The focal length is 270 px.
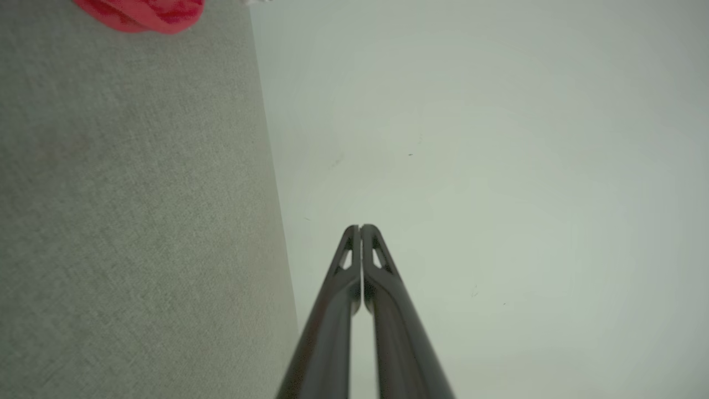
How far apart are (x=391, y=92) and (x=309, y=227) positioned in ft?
1.28

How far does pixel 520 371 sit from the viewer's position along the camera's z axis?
852mm

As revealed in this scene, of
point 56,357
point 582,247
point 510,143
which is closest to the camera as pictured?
point 56,357

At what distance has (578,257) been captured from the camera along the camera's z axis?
2.243 ft

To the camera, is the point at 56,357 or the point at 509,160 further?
the point at 509,160

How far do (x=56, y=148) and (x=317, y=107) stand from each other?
492 mm

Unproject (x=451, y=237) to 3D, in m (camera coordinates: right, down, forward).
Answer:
(0.252, 0.112, 0.688)

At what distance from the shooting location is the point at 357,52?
19.84 inches

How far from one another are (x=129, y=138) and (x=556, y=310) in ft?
3.18

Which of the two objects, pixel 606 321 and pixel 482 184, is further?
pixel 606 321

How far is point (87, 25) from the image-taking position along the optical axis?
105 mm

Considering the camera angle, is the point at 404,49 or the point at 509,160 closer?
the point at 404,49

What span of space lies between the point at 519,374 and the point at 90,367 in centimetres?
112.7

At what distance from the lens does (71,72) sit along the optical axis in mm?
100

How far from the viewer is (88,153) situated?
0.11 metres

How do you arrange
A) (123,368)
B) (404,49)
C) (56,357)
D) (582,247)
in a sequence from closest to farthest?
(56,357) → (123,368) → (404,49) → (582,247)

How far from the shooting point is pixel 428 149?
1.934 ft

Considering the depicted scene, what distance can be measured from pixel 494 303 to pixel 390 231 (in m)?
0.35

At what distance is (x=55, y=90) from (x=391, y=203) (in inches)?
24.02

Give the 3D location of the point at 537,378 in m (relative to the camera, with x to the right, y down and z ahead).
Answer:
(0.615, 0.614, 0.871)

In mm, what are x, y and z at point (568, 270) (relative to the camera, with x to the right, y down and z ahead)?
(568, 202, 697)

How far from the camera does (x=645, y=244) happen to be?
61.5 cm

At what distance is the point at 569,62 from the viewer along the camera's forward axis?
0.48 meters
